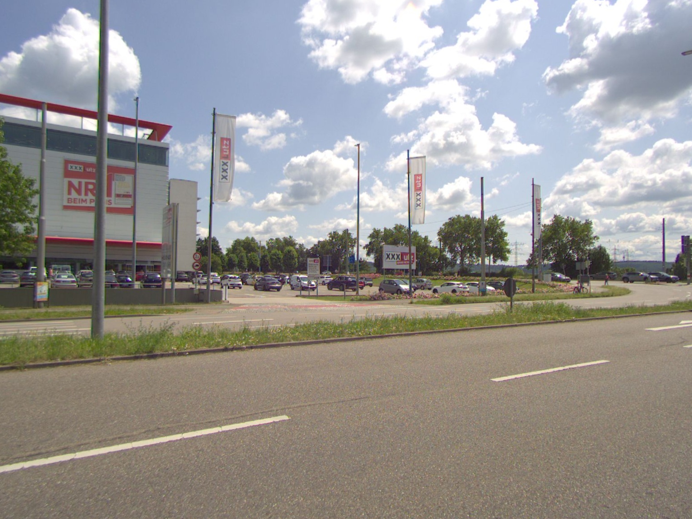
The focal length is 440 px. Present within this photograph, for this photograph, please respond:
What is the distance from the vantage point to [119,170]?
76165 mm

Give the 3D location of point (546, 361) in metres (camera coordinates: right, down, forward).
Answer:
(3.10, 1.52, 7.09)

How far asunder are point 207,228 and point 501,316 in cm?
1869

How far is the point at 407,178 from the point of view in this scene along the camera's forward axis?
3545 centimetres

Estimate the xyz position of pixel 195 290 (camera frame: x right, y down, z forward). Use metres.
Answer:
(-11.07, 2.19, 31.88)

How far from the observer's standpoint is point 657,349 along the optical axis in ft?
27.7

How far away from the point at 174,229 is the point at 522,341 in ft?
69.6

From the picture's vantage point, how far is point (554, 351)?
8.02m

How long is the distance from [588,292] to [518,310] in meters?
30.7

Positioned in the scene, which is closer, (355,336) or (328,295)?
(355,336)

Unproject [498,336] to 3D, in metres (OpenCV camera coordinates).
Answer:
(3.24, 1.58, 9.69)

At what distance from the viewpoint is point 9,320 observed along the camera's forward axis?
15.0 metres

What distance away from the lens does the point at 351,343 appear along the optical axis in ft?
27.5

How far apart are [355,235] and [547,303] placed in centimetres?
2679

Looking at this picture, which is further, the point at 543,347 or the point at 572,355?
the point at 543,347

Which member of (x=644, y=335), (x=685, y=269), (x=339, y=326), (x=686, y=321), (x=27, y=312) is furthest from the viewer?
(x=685, y=269)

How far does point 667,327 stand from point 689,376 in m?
6.26

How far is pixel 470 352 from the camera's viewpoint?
7.77m

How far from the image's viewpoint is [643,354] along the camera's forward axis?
8.01 meters

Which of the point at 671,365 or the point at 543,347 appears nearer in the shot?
the point at 671,365

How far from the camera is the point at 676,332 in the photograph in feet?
34.9

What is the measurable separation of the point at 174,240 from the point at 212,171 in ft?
15.0

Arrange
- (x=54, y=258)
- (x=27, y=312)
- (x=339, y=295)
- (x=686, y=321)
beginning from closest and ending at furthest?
(x=686, y=321)
(x=27, y=312)
(x=339, y=295)
(x=54, y=258)
